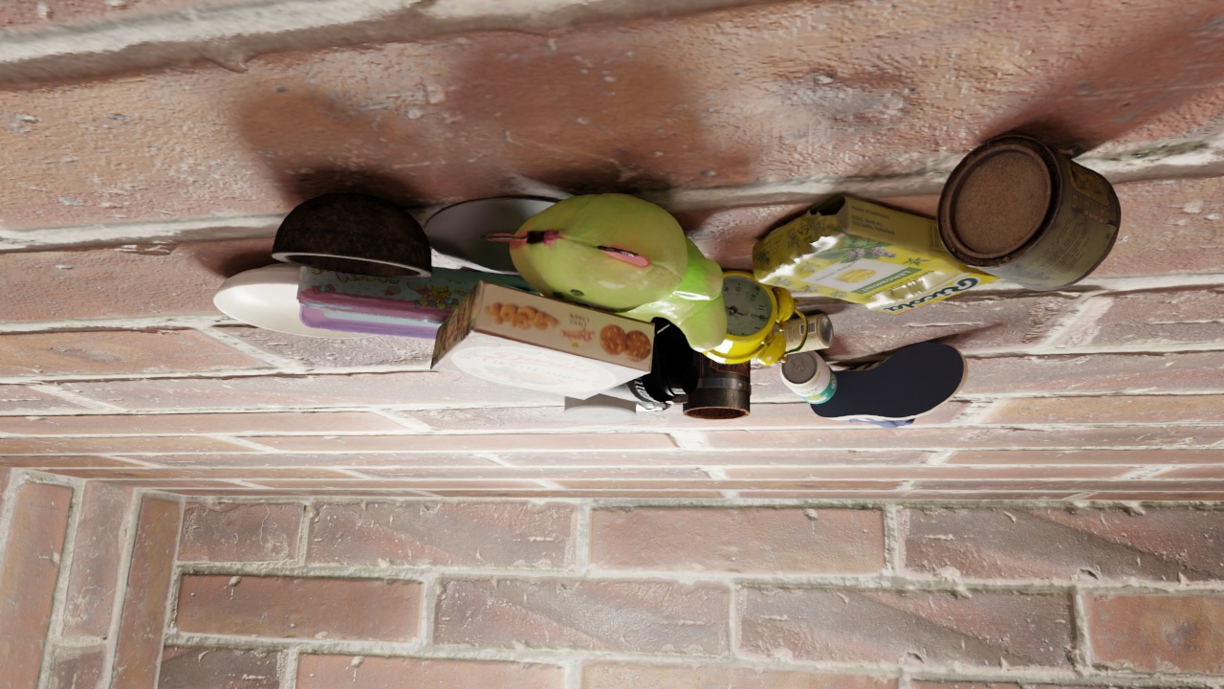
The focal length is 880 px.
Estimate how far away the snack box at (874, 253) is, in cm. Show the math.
Edges: (769, 231), (996, 280)
Real size ≈ 19.7 cm
Size in the image = √((996 - 769)² + (280 - 231)²) = 232 px
Distance from the camera = focal length × real size / size in the image = 880 × 19.7 / 232 = 74.7 cm
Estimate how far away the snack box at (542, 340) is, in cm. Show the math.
Edges: (441, 324), (649, 372)
Real size ≈ 17.3 cm
Size in the image = √((649 - 441)² + (372 - 324)²) = 213 px
Distance from the camera = focal length × real size / size in the image = 880 × 17.3 / 213 = 71.5 cm
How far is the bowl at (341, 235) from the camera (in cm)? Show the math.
Edges: (276, 231), (430, 253)
Real size ≈ 12.3 cm
Size in the image = √((430 - 276)² + (253 - 231)²) = 156 px
Distance from the camera = focal length × real size / size in the image = 880 × 12.3 / 156 = 69.4 cm
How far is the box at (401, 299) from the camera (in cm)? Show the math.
Edges: (298, 291), (533, 291)
Real size ≈ 21.4 cm
Size in the image = 533 - 298 = 235 px
Distance from the camera = focal length × real size / size in the image = 880 × 21.4 / 235 = 80.1 cm
